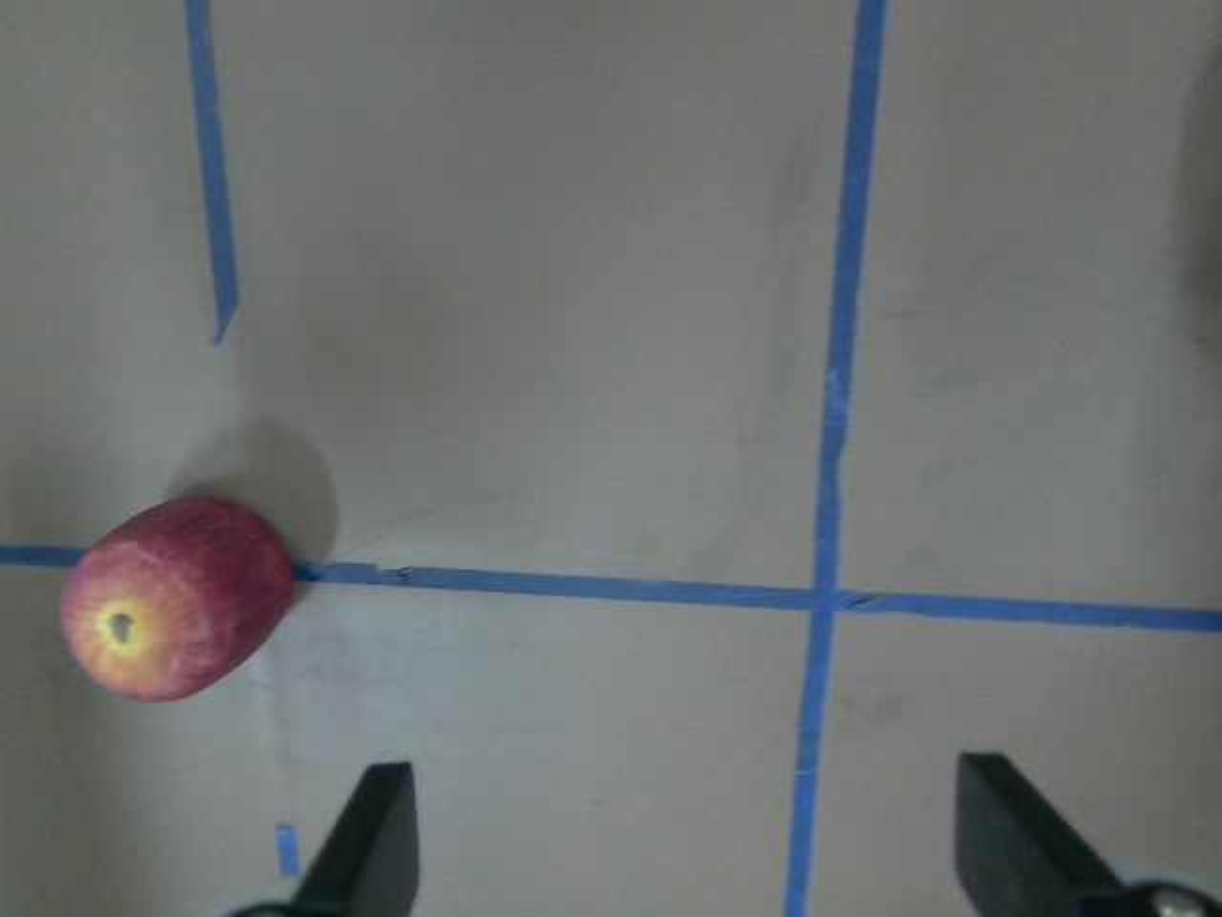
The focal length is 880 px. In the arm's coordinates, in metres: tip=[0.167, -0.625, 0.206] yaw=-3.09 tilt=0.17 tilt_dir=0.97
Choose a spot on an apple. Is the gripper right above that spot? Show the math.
Apple: pixel (184, 591)
Where the gripper would land: (698, 489)
Gap right in the picture ≈ -0.189 m
Gap up in the picture ≈ -0.026 m
Picture right, in the arm's axes = (cos(yaw), sin(yaw)) = (cos(-3.09), sin(-3.09)) = (-0.999, -0.052)
Picture up, in the arm's axes = (-sin(yaw), cos(yaw)) = (0.052, -0.999)
Move = gap right × picture right + gap up × picture up = -0.189 × (-0.999, -0.052) + (-0.026) × (0.052, -0.999) = (0.187, 0.036) m
Target = tip + move = (0.167, -0.625) + (0.187, 0.036) = (0.354, -0.589) m
Distance to move = √(0.187² + 0.036²) = 0.190 m
Lined up (within 0.02 m)? 0.190 ≥ 0.02, so no
